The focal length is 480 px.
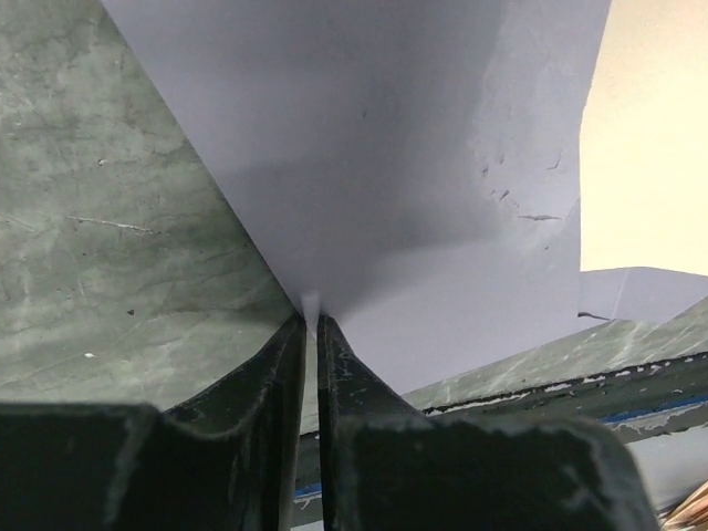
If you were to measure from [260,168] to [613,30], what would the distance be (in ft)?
0.260

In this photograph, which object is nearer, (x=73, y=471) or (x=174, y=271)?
(x=73, y=471)

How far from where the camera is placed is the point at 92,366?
13.8cm

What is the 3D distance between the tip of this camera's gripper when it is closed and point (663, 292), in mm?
147

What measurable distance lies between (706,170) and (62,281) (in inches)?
6.97

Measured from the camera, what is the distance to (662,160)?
0.134 meters

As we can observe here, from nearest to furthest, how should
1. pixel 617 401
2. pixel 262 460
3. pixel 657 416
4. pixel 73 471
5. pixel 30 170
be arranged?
pixel 73 471, pixel 262 460, pixel 30 170, pixel 617 401, pixel 657 416

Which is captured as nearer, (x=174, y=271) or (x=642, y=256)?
(x=174, y=271)

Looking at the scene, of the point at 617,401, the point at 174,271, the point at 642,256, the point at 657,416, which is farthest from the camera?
the point at 657,416

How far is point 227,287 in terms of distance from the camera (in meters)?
0.129

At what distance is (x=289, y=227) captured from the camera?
11.8cm

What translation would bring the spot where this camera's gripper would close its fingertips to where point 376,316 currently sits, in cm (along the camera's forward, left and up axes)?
(0.8, -2.1, 0.2)

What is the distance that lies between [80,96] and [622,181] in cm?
13.6

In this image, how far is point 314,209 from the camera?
117 millimetres

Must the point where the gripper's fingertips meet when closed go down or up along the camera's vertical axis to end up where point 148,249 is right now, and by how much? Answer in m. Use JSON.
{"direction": "up", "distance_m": 0.022}

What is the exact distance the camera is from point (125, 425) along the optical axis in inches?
1.28

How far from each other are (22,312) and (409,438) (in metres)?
0.120

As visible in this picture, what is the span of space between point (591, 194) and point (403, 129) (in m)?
0.066

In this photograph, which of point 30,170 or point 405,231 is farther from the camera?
point 405,231

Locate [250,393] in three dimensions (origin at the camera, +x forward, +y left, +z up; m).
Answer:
(0.084, 0.019, -0.023)

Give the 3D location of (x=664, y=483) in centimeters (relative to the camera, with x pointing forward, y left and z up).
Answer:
(53.5, -34.0, -24.0)

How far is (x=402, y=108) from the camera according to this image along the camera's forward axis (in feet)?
0.336

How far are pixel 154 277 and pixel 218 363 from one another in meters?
0.045

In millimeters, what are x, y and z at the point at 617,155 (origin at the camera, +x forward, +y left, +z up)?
(129, -69, 29)

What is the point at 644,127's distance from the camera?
0.123 metres

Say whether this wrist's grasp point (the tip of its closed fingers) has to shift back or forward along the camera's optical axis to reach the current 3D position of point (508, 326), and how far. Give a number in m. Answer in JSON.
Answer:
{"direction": "forward", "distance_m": 0.037}

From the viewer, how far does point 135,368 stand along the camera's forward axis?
5.68 inches
